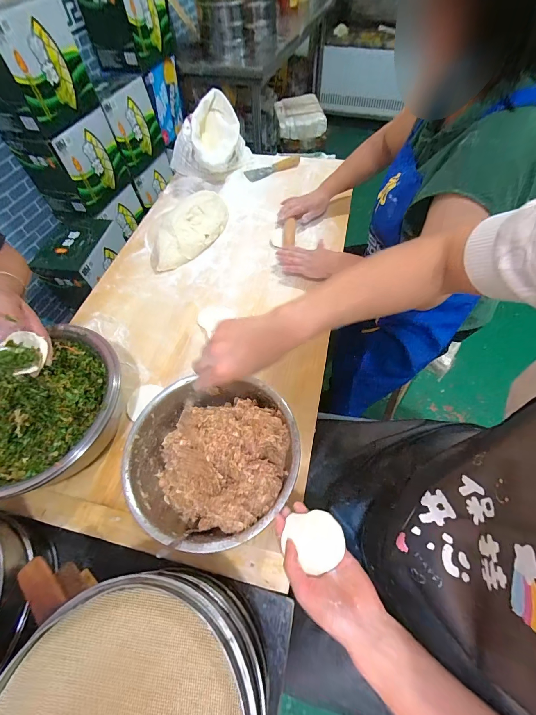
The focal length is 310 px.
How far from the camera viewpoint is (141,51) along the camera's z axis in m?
1.191

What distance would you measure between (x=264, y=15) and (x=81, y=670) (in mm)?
2059

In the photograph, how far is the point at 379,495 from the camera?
1.483 ft

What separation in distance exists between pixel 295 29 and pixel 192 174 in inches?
68.02

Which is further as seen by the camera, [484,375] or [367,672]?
[484,375]

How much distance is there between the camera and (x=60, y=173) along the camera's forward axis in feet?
3.541

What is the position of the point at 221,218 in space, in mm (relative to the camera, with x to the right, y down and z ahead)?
(-130, -388, 867)

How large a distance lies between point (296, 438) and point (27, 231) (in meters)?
1.345

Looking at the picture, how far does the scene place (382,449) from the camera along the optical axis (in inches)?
20.07

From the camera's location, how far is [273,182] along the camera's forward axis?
1.020 m

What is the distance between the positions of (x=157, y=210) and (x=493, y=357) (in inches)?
56.69

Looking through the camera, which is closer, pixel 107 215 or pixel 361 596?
pixel 361 596

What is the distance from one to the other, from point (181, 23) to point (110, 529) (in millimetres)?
1968

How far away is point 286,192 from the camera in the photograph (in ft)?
3.309

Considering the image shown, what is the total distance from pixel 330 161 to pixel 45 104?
90.8 centimetres

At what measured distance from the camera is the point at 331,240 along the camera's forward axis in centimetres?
82.8

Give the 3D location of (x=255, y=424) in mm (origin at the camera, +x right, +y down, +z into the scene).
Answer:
(-19, 104, 482)

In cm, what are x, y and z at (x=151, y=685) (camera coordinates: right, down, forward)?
(-11.1, 31.4, 29.8)

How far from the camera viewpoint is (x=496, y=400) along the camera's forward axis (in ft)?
4.324

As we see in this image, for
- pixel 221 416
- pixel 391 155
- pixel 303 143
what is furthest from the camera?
pixel 303 143

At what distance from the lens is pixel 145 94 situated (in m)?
1.264

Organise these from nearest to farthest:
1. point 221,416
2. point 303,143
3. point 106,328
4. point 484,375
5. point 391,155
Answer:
point 221,416 < point 106,328 < point 391,155 < point 484,375 < point 303,143

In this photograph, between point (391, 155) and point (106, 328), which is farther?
point (391, 155)
